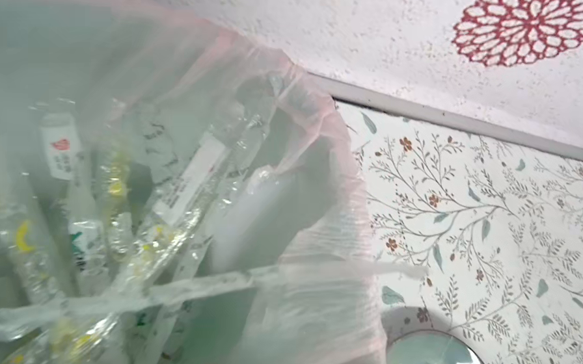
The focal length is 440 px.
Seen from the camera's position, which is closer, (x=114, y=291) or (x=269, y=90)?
(x=269, y=90)

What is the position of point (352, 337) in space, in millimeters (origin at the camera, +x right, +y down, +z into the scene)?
(24, 54, 165)

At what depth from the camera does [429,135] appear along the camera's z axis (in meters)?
0.549

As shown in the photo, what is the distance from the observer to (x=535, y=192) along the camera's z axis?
0.615 metres

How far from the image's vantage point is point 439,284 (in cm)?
50.0

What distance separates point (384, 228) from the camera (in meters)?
0.482

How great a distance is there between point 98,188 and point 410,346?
341mm

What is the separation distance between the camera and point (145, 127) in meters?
0.193

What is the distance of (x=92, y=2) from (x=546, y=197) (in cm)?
65.3

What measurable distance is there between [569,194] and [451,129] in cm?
24.5

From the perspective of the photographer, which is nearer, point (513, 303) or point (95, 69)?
point (95, 69)

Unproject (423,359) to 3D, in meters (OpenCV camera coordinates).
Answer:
(0.135, 0.169, 0.440)

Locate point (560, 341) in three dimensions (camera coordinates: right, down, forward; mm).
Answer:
(359, 199, 559)

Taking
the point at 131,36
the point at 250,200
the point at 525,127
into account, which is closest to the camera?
the point at 131,36

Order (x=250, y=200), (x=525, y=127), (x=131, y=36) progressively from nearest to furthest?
(x=131, y=36) < (x=250, y=200) < (x=525, y=127)

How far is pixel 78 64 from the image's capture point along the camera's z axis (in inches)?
6.54

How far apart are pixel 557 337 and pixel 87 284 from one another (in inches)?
22.91

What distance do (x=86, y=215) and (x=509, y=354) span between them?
50.4 cm

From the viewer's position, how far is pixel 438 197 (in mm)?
530

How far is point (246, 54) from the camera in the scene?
17.0 cm

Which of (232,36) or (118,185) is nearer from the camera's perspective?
(232,36)

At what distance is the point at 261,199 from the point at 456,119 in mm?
470

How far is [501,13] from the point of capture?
0.424m
